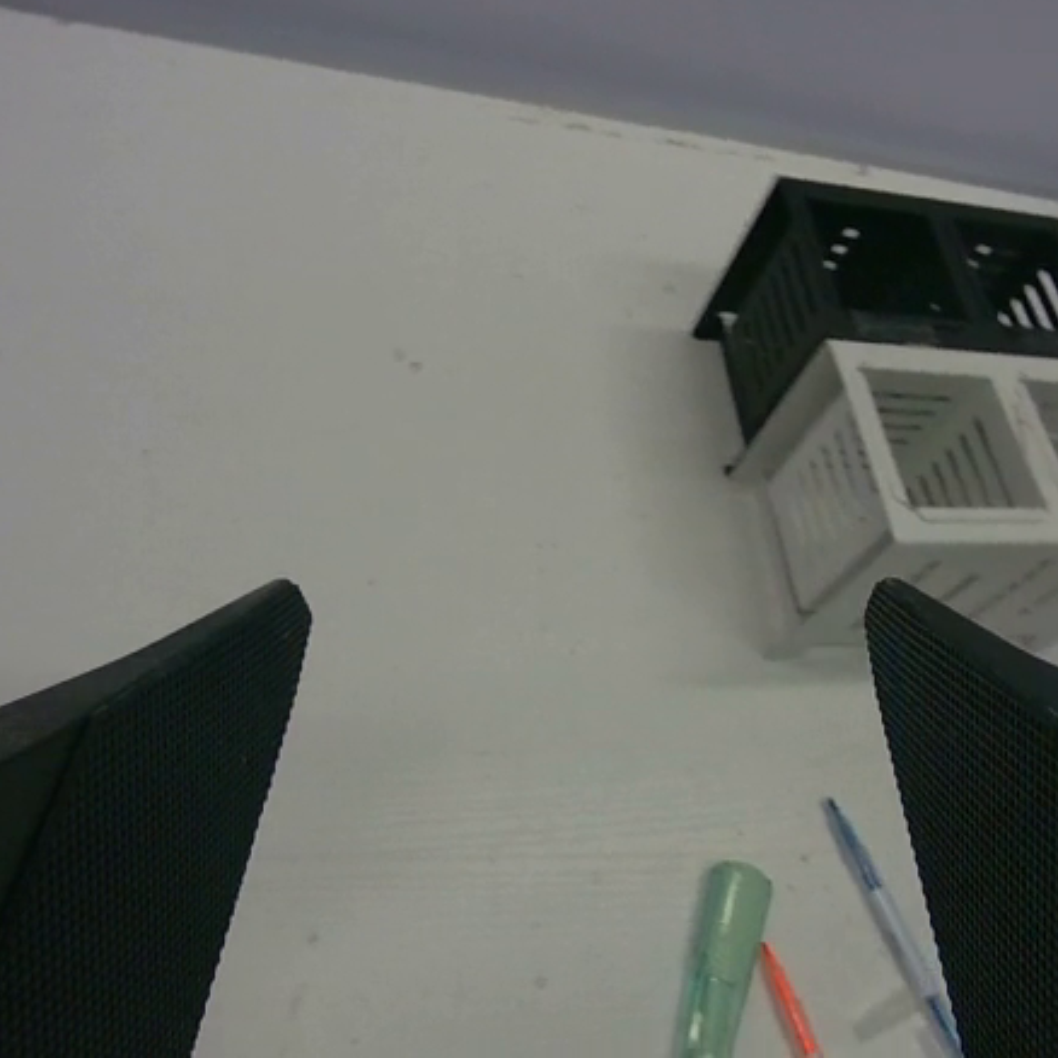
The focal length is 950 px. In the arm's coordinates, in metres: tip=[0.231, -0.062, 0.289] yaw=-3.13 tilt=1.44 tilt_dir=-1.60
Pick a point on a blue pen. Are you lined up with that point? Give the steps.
Blue pen: pixel (882, 902)
Where the gripper would land, going straight down: (398, 926)
Gap right in the picture ≈ 0.219 m
Gap up in the picture ≈ 0.018 m
Picture right, in the arm's axes = (cos(yaw), sin(yaw)) = (cos(-3.13), sin(-3.13)) = (-1.000, -0.012)
Picture up, in the arm's axes = (-sin(yaw), cos(yaw)) = (0.012, -1.000)
Move = gap right · picture right + gap up · picture up = 0.219 · (-1.000, -0.012) + 0.018 · (0.012, -1.000) = (-0.219, -0.021) m
New position = tip + move = (0.231, -0.062) + (-0.219, -0.021) = (0.012, -0.083) m
Length of the move = √((-0.219)² + (-0.021)²) = 0.220 m
Lined up (within 0.02 m)? 0.220 ≥ 0.02, so no
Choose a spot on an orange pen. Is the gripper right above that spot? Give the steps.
Orange pen: pixel (791, 1010)
Where the gripper would land, going straight down: (398, 926)
Gap right in the picture ≈ 0.168 m
Gap up in the picture ≈ -0.027 m
Picture right, in the arm's axes = (cos(yaw), sin(yaw)) = (cos(-3.13), sin(-3.13)) = (-1.000, -0.012)
Picture up, in the arm's axes = (-sin(yaw), cos(yaw)) = (0.012, -1.000)
Move = gap right · picture right + gap up · picture up = 0.168 · (-1.000, -0.012) + (-0.027) · (0.012, -1.000) = (-0.168, 0.025) m
New position = tip + move = (0.231, -0.062) + (-0.168, 0.025) = (0.063, -0.037) m
Length of the move = √((-0.168)² + 0.025²) = 0.170 m
Lined up (within 0.02 m)? 0.170 ≥ 0.02, so no
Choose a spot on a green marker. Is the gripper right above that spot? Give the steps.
Green marker: pixel (737, 894)
Where the gripper would land, going straight down: (398, 926)
Gap right in the picture ≈ 0.143 m
Gap up in the picture ≈ 0.016 m
Picture right, in the arm's axes = (cos(yaw), sin(yaw)) = (cos(-3.13), sin(-3.13)) = (-1.000, -0.012)
Picture up, in the arm's axes = (-sin(yaw), cos(yaw)) = (0.012, -1.000)
Move = gap right · picture right + gap up · picture up = 0.143 · (-1.000, -0.012) + 0.016 · (0.012, -1.000) = (-0.143, -0.018) m
New position = tip + move = (0.231, -0.062) + (-0.143, -0.018) = (0.088, -0.080) m
Length of the move = √((-0.143)² + (-0.018)²) = 0.144 m
Lined up (within 0.02 m)? 0.144 ≥ 0.02, so no
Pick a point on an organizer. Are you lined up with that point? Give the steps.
Organizer: pixel (1015, 489)
Where the gripper would land, going straight down: (398, 926)
Gap right in the picture ≈ 0.250 m
Gap up in the picture ≈ 0.180 m
Picture right, in the arm's axes = (cos(yaw), sin(yaw)) = (cos(-3.13), sin(-3.13)) = (-1.000, -0.012)
Picture up, in the arm's axes = (-sin(yaw), cos(yaw)) = (0.012, -1.000)
Move = gap right · picture right + gap up · picture up = 0.250 · (-1.000, -0.012) + 0.180 · (0.012, -1.000) = (-0.248, -0.183) m
New position = tip + move = (0.231, -0.062) + (-0.248, -0.183) = (-0.017, -0.245) m
Length of the move = √((-0.248)² + (-0.183)²) = 0.308 m
Lined up (within 0.02 m)? 0.308 ≥ 0.02, so no
